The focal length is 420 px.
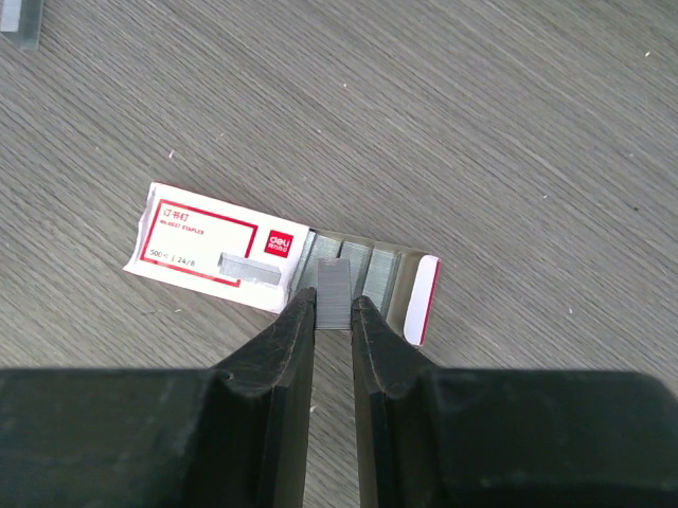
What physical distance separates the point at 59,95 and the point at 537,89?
0.731ft

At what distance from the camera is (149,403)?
0.107ft

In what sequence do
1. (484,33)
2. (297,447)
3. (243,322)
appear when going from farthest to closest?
(484,33) > (243,322) > (297,447)

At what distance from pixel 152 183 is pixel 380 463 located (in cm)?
15.0

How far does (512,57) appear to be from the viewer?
0.200m

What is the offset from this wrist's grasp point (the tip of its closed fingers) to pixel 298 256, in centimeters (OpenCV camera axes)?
(-1.5, -1.7, 2.1)

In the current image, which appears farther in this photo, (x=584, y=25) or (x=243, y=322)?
(x=584, y=25)

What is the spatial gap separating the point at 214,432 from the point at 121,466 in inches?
0.44

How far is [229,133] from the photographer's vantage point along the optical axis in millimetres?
187

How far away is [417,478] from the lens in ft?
0.140

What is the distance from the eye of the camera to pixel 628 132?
0.649ft

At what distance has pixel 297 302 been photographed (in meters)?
0.134

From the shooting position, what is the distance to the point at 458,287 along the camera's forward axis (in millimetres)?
183

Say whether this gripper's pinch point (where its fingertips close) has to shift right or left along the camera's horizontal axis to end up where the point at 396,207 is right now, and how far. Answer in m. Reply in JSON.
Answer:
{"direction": "right", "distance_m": 0.028}

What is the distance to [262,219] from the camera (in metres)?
0.172

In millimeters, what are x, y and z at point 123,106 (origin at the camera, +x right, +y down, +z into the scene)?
(-99, -67, 187)

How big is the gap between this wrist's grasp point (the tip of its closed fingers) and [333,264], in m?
0.014

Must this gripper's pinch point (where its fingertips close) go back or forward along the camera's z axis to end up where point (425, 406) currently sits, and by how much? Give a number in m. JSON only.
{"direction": "back", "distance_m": 0.112}

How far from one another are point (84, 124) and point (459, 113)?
17.2 centimetres

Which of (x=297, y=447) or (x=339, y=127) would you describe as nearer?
(x=297, y=447)

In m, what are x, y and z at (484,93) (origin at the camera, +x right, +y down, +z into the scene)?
(0.069, -0.076, 0.197)

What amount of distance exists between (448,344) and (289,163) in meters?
0.106

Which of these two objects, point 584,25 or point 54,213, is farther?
point 584,25

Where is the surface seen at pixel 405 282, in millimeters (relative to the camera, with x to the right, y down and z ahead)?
(27, 12, 175)

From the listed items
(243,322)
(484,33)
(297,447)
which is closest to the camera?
(297,447)

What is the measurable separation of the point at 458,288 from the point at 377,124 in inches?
3.28

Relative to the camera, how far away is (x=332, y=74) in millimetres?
194
